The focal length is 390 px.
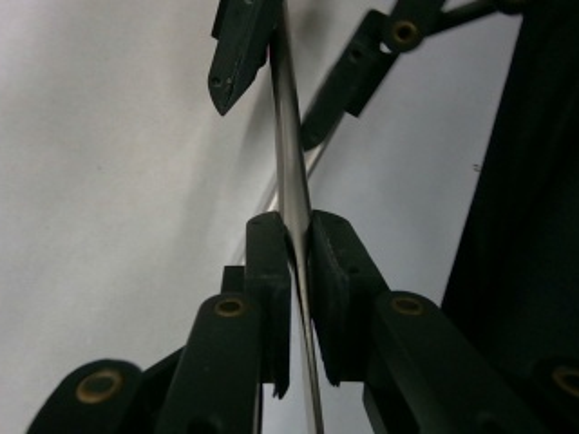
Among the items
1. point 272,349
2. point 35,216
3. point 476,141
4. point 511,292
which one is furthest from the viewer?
point 511,292

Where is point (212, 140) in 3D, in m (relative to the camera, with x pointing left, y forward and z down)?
(0.030, 0.153, -0.030)

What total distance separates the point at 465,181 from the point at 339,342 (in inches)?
4.56

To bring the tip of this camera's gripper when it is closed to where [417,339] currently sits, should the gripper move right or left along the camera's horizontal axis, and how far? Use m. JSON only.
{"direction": "right", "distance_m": 0.018}

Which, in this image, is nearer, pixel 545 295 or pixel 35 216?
pixel 35 216

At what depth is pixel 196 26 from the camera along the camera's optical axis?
0.156 m

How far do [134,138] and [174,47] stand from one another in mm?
40

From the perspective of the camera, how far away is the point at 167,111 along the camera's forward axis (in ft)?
0.497

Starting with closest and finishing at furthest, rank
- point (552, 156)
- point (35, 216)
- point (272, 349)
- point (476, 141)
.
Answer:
point (272, 349) → point (35, 216) → point (476, 141) → point (552, 156)

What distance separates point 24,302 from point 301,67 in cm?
14.0

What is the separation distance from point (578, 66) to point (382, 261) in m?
0.159

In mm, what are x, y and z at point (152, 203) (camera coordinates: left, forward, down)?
(53, 147, -5)

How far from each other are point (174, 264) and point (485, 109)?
0.142m

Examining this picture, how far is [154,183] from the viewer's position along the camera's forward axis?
0.148 m

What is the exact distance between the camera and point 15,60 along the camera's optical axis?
0.145 metres

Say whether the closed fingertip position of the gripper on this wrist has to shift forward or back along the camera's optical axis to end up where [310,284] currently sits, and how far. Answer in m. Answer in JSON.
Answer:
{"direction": "back", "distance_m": 0.024}

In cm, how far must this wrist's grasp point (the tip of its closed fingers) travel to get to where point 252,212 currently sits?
4.2

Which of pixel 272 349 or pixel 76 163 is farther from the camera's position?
pixel 76 163

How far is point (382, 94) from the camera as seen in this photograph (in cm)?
16.3

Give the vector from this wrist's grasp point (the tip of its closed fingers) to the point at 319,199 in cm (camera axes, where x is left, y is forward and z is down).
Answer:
(-1.0, 4.2, -1.4)

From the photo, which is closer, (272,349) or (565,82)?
(272,349)

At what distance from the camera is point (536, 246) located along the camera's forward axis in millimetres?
191

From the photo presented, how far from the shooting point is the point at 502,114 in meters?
0.170

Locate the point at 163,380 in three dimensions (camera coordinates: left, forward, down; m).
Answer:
(0.020, 0.061, 0.026)

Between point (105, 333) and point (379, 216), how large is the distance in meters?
0.113

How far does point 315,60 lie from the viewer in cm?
16.1

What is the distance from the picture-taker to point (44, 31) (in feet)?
0.485
